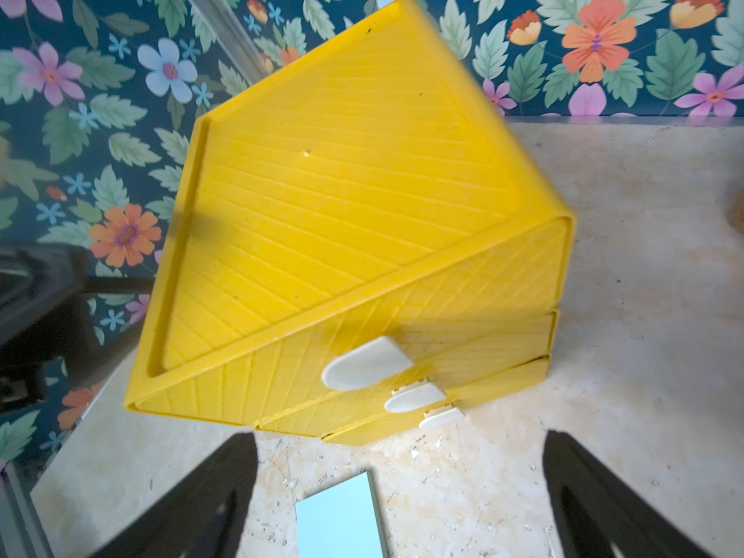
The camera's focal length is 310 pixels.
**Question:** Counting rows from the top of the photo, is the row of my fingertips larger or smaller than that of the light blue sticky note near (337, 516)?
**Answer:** The row number is smaller for the fingertips.

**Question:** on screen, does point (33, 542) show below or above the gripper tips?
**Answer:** Point (33, 542) appears below the gripper tips in the photo.

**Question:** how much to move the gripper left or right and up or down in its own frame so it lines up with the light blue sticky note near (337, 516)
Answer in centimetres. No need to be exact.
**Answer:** The gripper should go 5 cm to the left and 22 cm down.

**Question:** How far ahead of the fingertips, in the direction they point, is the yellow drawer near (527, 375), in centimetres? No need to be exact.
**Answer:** 12 cm.

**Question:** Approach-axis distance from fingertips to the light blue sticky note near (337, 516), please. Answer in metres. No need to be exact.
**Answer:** 0.09 m ahead.

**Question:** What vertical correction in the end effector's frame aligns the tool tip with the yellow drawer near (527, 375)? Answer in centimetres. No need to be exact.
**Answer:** The gripper's vertical error to the yellow drawer near (527, 375), expressed in its own frame, is 8 cm down.

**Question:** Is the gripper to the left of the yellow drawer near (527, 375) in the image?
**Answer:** Yes.

